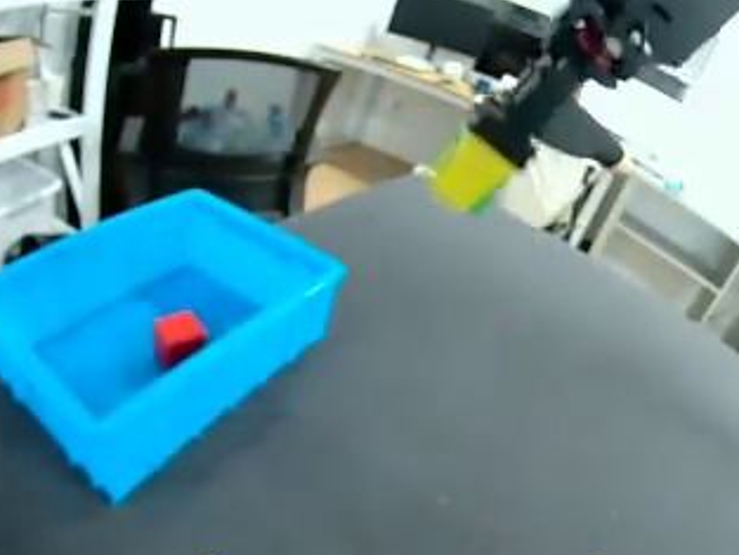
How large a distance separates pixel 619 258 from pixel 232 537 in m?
2.891

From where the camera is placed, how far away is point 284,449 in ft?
0.995

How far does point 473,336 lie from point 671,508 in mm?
253

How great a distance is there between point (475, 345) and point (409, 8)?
298.6cm

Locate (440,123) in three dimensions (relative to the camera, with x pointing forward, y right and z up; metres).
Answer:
(3.167, 0.444, 1.026)

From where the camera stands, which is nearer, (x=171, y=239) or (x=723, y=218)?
(x=171, y=239)

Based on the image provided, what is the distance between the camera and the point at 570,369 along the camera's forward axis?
481 mm

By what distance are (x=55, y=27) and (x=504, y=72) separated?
237.8cm

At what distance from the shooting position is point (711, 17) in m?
0.143

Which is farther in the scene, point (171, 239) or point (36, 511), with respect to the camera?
point (171, 239)

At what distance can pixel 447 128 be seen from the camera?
3149 millimetres

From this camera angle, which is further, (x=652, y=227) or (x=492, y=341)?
(x=652, y=227)

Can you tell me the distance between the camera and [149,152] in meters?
1.109

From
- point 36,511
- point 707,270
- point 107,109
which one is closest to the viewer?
point 36,511

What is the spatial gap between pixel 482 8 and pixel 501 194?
59.47 inches

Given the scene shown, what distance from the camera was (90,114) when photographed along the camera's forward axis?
1225 mm

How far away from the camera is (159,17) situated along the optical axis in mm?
1501

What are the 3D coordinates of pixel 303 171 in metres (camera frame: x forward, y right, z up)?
(1.295, -0.174, 0.285)

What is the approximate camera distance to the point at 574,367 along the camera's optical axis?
48.8 centimetres

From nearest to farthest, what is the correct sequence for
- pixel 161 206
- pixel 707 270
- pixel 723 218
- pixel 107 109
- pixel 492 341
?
pixel 161 206 < pixel 492 341 < pixel 107 109 < pixel 723 218 < pixel 707 270

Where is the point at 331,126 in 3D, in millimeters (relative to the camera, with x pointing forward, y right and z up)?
(3205, -254, 1011)

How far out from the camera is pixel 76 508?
223 mm

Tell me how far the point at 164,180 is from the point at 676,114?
2791 millimetres
